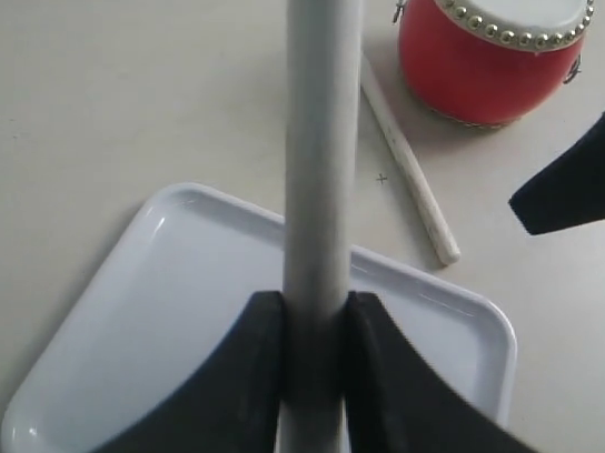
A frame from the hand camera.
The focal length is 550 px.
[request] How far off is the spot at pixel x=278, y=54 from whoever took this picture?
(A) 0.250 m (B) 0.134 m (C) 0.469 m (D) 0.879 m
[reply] (C)
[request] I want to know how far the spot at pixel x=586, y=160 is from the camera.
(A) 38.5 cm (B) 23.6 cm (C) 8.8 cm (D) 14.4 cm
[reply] (B)
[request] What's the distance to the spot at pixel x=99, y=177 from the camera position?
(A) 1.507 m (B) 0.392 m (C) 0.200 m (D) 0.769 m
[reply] (B)
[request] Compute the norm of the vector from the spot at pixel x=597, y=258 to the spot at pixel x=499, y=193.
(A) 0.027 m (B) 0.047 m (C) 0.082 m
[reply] (C)
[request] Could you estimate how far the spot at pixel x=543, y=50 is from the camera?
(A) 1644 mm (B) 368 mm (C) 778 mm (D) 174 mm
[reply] (B)
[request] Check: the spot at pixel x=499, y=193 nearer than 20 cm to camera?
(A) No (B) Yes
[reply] (A)
